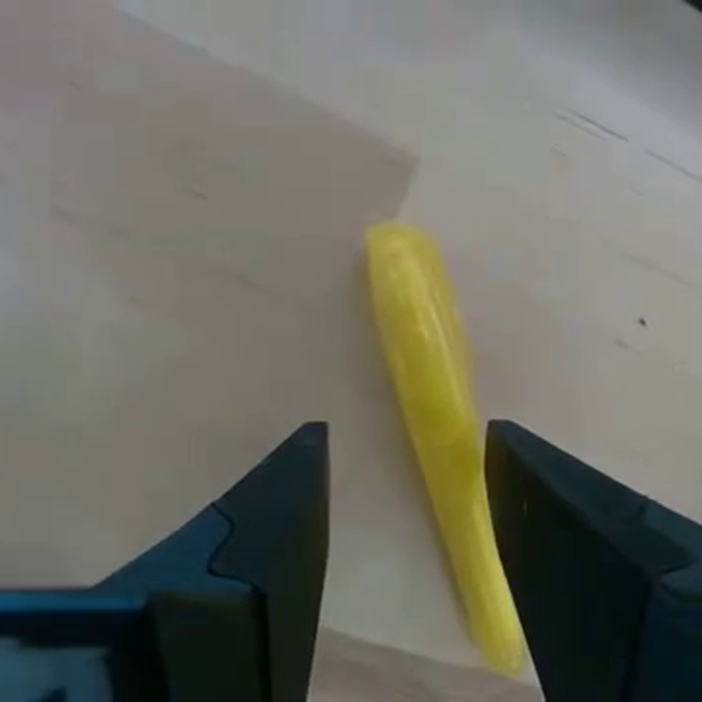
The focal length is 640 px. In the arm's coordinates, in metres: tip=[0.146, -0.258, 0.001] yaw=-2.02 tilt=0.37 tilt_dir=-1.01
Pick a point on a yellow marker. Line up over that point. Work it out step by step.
Yellow marker: pixel (412, 291)
Where the gripper would land: (383, 427)
Offset right in the image ≈ 0.003 m
Offset up in the image ≈ 0.028 m
Image right, in the arm's axes = (cos(yaw), sin(yaw)) = (cos(-2.02), sin(-2.02)) = (-0.434, -0.901)
Image up, in the arm's axes = (-sin(yaw), cos(yaw)) = (0.901, -0.434)
Move = offset right · image right + offset up · image up = 0.003 · (-0.434, -0.901) + 0.028 · (0.901, -0.434) = (0.024, -0.015) m
New position = tip + move = (0.146, -0.258) + (0.024, -0.015) = (0.170, -0.273) m
Length of the move = √(0.024² + (-0.015)²) = 0.028 m
Lined up before the move (within 0.02 m)? 0.028 ≥ 0.02, so no
